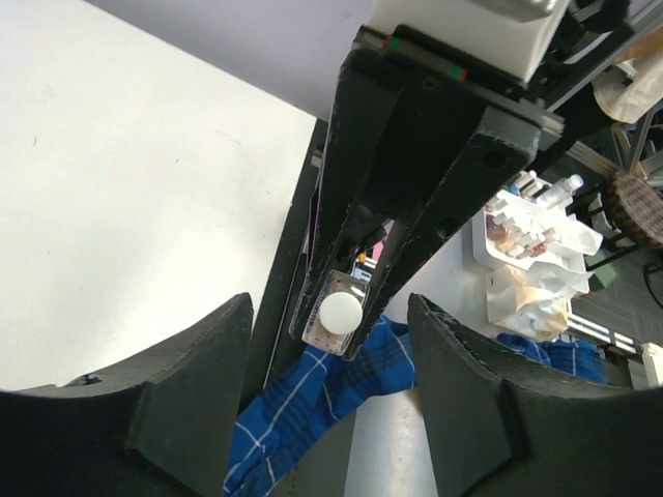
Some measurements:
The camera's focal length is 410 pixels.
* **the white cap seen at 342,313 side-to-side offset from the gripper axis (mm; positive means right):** 5
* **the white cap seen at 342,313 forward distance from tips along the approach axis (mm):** 9
